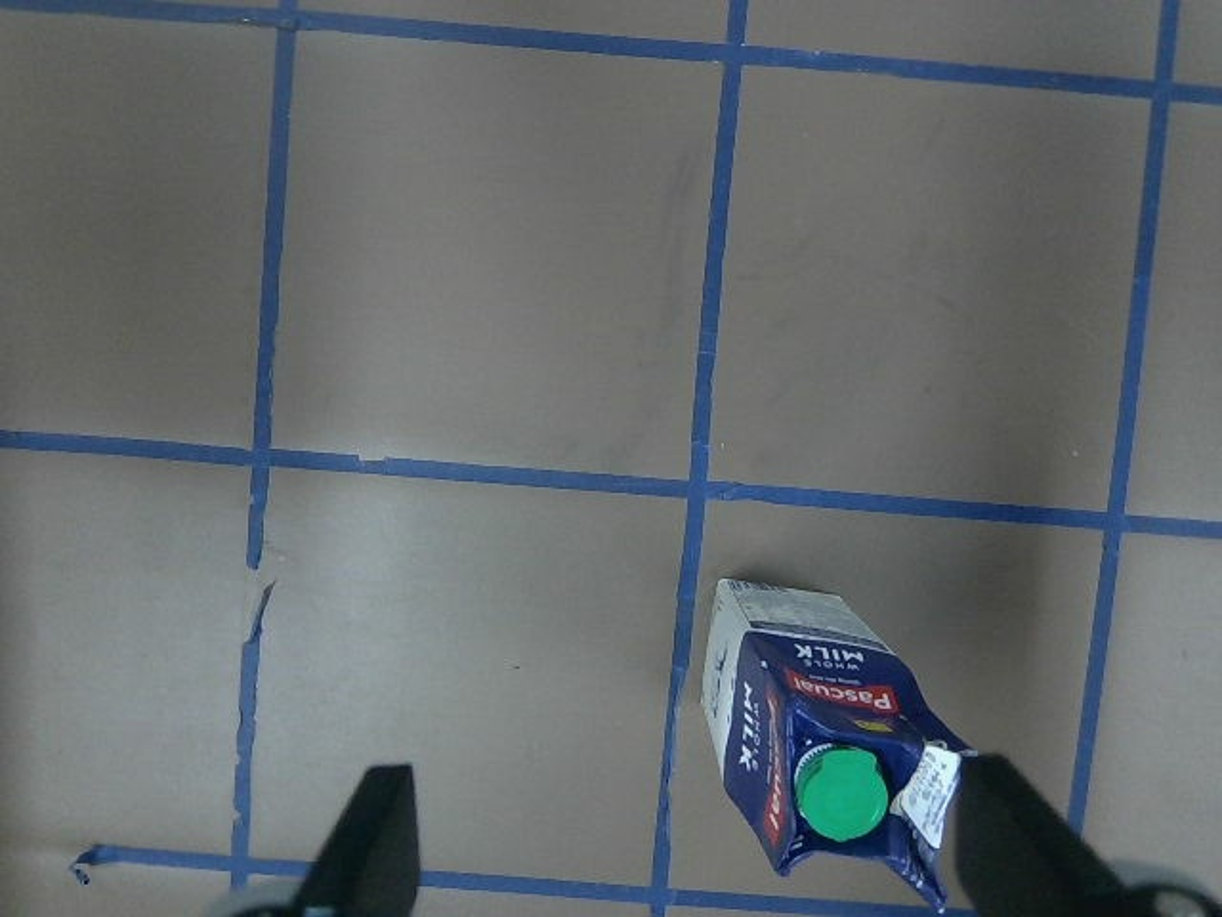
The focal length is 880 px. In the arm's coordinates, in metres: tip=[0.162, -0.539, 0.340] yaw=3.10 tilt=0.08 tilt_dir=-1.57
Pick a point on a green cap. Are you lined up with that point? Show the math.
Green cap: at (842, 791)
Spot straight below the gripper: (641, 552)
Error right in the image ≈ 0.068 m
Error up in the image ≈ -0.063 m
Image right, in the arm's axes = (cos(yaw), sin(yaw)) = (cos(3.10), sin(3.10)) = (-0.999, 0.042)
Image up, in the arm's axes = (-sin(yaw), cos(yaw)) = (-0.042, -0.999)
Move = error right × image right + error up × image up = 0.068 × (-0.999, 0.042) + (-0.063) × (-0.042, -0.999) = (-0.065, 0.066) m
Target = tip + move = (0.162, -0.539) + (-0.065, 0.066) = (0.097, -0.473) m
Length of the move = √((-0.065)² + 0.066²) = 0.093 m
Lined up (within 0.02 m)? 0.093 ≥ 0.02, so no
